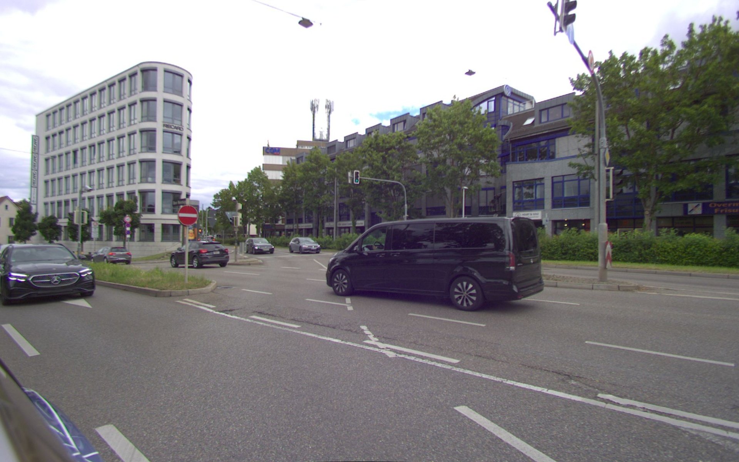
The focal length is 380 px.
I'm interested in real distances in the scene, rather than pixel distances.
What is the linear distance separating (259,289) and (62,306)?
4773 mm

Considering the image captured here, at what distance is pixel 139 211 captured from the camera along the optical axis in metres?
44.1

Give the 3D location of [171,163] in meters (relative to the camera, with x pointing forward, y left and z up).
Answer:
(44.50, 22.22, 7.45)

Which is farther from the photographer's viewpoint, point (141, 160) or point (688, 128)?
point (141, 160)

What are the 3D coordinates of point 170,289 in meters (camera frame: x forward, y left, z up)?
(10.30, 5.17, -1.56)

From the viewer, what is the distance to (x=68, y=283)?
1061 cm

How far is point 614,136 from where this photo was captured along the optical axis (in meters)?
24.2

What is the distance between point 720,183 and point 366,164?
103ft

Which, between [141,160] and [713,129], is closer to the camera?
[713,129]

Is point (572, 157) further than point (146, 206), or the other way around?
point (146, 206)

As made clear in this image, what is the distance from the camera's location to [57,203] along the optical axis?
2252 inches

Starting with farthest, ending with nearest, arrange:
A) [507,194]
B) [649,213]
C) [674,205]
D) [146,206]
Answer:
1. [146,206]
2. [507,194]
3. [674,205]
4. [649,213]

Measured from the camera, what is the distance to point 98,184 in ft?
165

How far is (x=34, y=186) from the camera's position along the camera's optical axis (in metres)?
61.9

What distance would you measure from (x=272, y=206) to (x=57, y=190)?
107ft

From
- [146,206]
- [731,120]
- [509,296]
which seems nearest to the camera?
[509,296]

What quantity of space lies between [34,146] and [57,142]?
804cm

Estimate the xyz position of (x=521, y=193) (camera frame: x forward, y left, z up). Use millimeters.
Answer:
(35577, -14600, 3291)

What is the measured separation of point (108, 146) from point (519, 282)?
5608cm

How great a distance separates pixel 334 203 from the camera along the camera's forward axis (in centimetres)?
6109

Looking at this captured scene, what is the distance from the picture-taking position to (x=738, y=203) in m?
23.7

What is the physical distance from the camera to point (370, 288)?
9.11 meters

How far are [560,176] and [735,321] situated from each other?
29.1m
